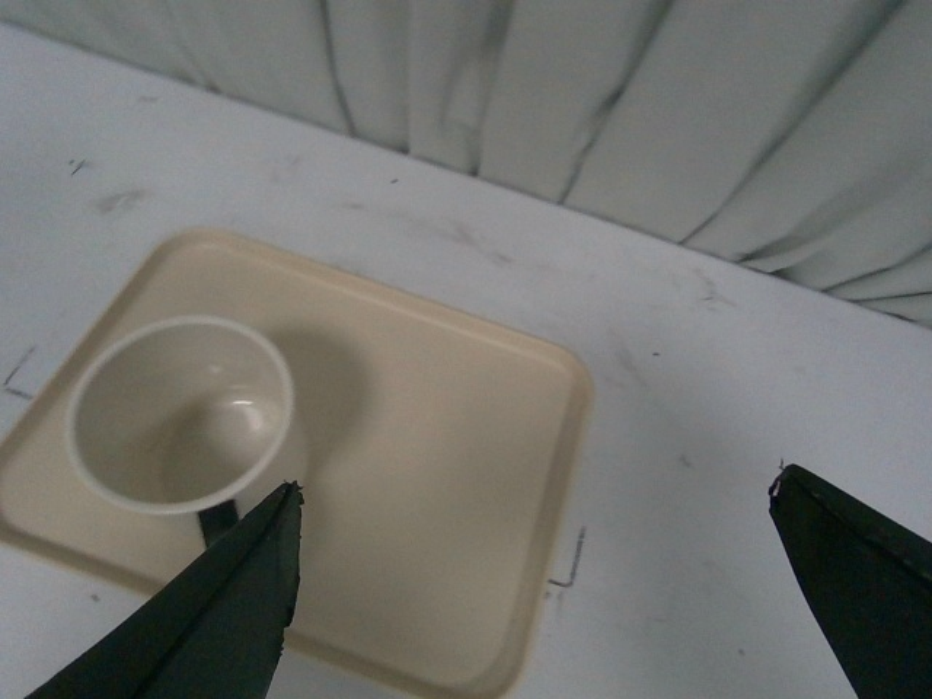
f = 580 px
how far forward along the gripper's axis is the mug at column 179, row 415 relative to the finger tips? 19.1 centimetres
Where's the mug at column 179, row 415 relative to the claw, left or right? Left
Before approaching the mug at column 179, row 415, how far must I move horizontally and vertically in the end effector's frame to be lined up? Left by 17.2 centimetres, down by 12.4 centimetres
